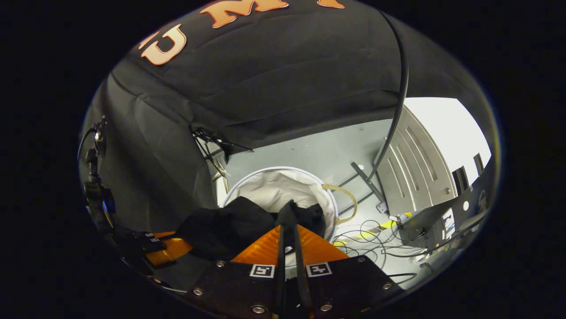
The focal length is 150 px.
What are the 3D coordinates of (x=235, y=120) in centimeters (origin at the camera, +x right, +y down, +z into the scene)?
(-34.4, -33.9, 91.5)

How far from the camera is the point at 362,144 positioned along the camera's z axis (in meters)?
0.89

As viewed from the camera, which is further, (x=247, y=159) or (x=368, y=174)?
(x=247, y=159)

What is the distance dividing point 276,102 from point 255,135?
1.217ft

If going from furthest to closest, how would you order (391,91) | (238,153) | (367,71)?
1. (238,153)
2. (391,91)
3. (367,71)

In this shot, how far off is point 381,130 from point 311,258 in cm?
112.1

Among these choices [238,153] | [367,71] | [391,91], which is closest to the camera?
[367,71]

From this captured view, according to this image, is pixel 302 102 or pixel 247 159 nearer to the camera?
pixel 302 102

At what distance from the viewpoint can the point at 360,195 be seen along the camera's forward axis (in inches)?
32.26

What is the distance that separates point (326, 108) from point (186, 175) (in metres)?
1.13

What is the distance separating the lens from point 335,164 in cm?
90.6

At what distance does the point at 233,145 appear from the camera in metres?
1.16

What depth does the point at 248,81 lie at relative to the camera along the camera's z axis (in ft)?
2.15

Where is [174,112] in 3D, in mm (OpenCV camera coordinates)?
(-777, -400, 696)

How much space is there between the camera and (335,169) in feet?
2.93

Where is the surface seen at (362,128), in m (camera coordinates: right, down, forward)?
(0.598, -0.303, 0.937)

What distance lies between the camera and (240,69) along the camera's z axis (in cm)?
57.3

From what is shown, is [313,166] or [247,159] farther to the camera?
[247,159]

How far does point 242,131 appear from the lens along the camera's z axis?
3.388ft

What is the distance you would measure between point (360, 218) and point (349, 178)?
0.32 meters

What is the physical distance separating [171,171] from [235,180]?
1.805ft

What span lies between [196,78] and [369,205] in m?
1.42

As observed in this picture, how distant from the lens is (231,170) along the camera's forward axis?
47.54 inches
